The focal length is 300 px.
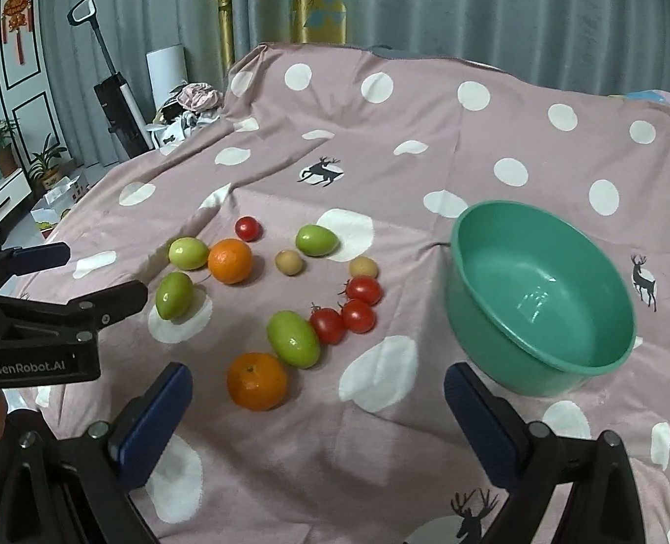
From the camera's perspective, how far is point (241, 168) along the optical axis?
18.95 inches

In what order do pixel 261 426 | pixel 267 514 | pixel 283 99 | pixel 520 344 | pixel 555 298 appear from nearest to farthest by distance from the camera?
pixel 267 514 < pixel 520 344 < pixel 261 426 < pixel 555 298 < pixel 283 99

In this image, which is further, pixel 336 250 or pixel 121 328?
pixel 336 250

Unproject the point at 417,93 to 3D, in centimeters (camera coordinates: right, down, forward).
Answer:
(17.3, -36.6, 52.4)

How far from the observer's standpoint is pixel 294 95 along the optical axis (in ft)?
2.000

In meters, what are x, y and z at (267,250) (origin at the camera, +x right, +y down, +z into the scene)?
(-0.077, -0.025, 0.339)

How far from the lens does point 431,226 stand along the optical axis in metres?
0.373

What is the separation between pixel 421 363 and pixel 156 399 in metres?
0.179

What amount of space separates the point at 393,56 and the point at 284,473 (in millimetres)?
724

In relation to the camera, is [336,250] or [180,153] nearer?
[336,250]

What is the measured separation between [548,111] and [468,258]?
45.2 cm

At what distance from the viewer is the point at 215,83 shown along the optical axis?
108.4 centimetres

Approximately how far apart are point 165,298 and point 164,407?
194mm

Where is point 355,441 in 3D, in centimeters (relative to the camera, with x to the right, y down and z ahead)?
(1.3, 10.1, 15.9)

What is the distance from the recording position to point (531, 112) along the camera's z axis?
1.480 feet

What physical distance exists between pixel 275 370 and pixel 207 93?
86.8cm

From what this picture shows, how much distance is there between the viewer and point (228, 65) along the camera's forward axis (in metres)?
0.969

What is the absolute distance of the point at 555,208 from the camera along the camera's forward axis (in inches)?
16.40

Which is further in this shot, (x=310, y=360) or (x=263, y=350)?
(x=263, y=350)

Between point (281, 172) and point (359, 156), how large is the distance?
5.85 inches

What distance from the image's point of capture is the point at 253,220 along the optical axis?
34.4 centimetres

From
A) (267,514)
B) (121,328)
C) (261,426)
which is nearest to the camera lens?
(267,514)

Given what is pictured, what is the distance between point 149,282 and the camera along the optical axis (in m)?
0.282
